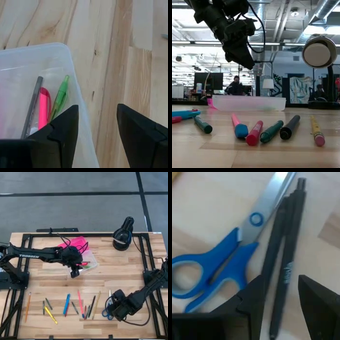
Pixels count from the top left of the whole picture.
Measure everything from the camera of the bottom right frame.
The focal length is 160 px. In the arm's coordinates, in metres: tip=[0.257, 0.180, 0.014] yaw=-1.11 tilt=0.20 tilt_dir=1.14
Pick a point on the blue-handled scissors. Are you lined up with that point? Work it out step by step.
Blue-handled scissors: at (211, 270)
Where the gripper would land: (282, 270)
Gap right in the picture ≈ -0.063 m
Gap up in the picture ≈ -0.002 m
Picture right, in the arm's axes = (cos(yaw), sin(yaw)) = (cos(-1.11), sin(-1.11)) = (0.445, -0.896)
Picture up, in the arm's axes = (-sin(yaw), cos(yaw)) = (0.896, 0.445)
Move = gap right × picture right + gap up × picture up = -0.063 × (0.445, -0.896) + (-0.002) × (0.896, 0.445) = (-0.030, 0.056) m
New position = tip + move = (0.257, 0.180) + (-0.030, 0.056) = (0.227, 0.236) m
Length of the move = √((-0.030)² + 0.056²) = 0.064 m
Lined up (within 0.02 m)? 0.064 ≥ 0.02, so no
